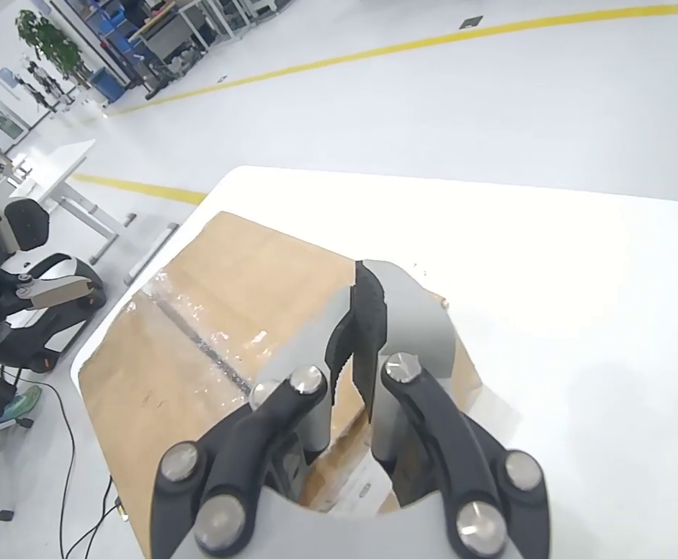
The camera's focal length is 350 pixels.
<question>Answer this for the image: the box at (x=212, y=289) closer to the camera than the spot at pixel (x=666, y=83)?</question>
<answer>Yep.</answer>
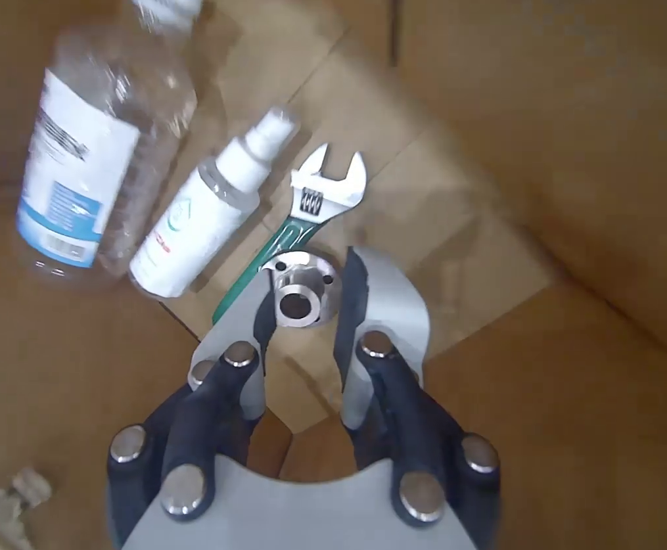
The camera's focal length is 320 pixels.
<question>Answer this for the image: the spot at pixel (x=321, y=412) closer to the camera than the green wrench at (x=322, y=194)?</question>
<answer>Nope.</answer>
